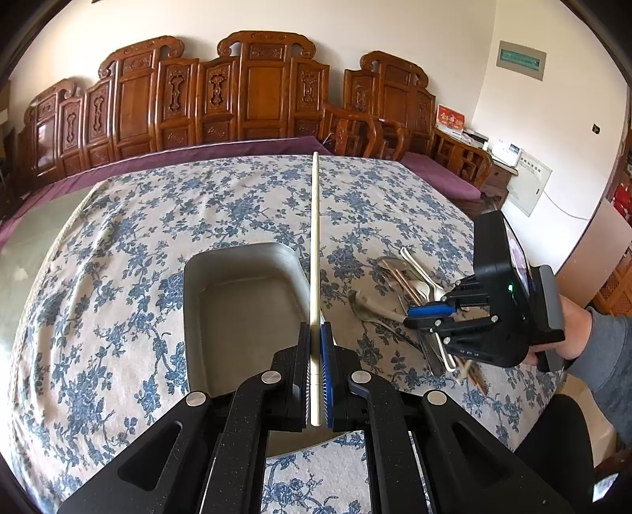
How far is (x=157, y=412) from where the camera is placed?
162mm

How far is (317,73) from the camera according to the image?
1009 mm

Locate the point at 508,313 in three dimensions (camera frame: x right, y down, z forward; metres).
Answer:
(0.149, 0.034, 0.143)

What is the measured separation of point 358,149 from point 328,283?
785 mm

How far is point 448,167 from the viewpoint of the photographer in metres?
1.290

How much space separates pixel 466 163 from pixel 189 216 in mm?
1491

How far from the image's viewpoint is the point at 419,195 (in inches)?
22.94

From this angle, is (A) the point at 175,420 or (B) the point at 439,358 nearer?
(A) the point at 175,420

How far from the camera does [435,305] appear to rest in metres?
0.252

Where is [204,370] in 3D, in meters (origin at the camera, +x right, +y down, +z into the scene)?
(-0.108, 0.098, 0.204)

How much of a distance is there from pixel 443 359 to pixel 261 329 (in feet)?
0.705

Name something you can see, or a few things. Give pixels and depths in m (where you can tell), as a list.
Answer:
- grey metal tray (237, 316): 0.255 m
- long cream chopstick (314, 245)
- blue floral tablecloth (138, 237): 0.320 m

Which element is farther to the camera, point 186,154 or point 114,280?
point 186,154

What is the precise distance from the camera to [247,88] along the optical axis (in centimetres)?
95.3

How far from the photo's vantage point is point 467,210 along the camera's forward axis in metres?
1.098

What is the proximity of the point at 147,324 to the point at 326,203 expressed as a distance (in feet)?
1.221

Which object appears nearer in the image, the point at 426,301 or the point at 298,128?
the point at 426,301

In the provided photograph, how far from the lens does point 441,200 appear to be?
1.944 ft
